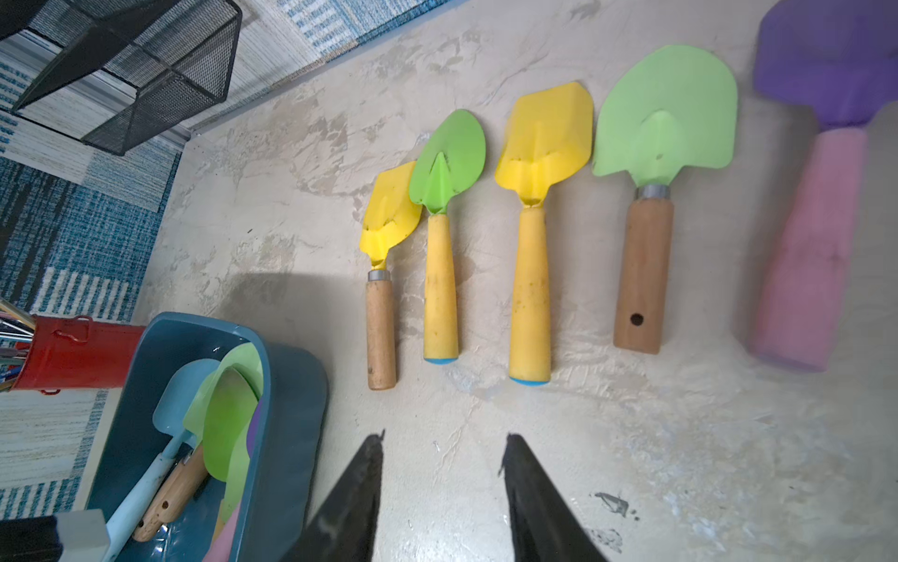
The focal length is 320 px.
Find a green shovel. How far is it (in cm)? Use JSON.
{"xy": [669, 110], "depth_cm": 19.1}
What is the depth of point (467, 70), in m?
0.30
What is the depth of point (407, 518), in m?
0.23
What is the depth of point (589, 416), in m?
0.19
